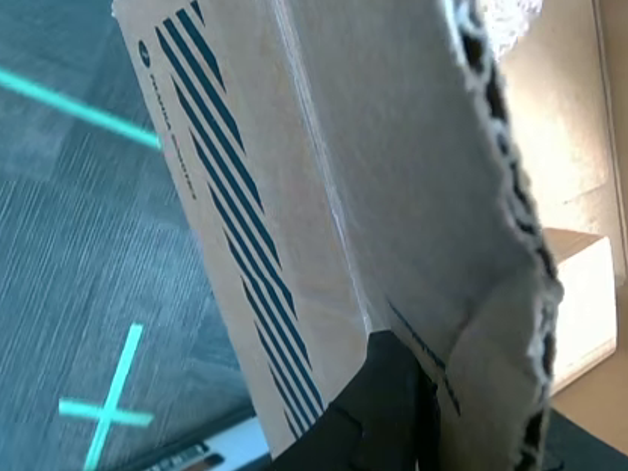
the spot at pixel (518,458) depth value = 59 mm
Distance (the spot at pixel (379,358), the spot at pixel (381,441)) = 27 mm
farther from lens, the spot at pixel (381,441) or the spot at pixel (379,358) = the spot at pixel (379,358)
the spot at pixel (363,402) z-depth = 74 mm
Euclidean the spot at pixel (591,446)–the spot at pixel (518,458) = 10 mm
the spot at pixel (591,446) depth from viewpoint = 62 mm
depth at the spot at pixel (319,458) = 60 mm
